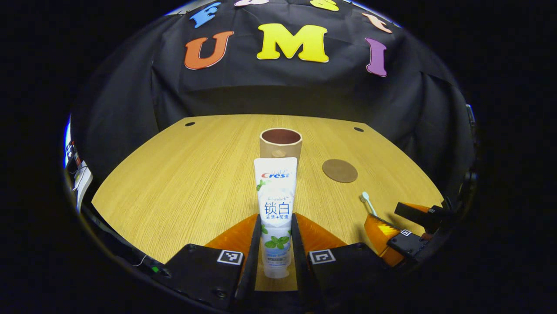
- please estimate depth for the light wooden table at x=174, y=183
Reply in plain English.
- The light wooden table at x=174, y=183 sits about 24.3 cm away.
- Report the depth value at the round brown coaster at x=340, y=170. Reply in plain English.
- Approximately 30.8 cm.
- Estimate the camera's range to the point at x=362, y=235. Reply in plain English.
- About 16.7 cm from the camera.
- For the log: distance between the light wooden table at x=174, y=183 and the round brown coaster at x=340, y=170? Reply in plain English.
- That's roughly 38.5 cm.
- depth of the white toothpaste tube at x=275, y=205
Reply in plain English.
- 12.5 cm or so.
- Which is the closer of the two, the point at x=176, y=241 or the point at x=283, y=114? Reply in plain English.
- Going with the point at x=176, y=241.
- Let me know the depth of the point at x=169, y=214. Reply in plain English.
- It's about 17.6 cm away.
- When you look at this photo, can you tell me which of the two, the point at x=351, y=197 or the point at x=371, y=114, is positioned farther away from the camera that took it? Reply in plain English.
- The point at x=371, y=114.
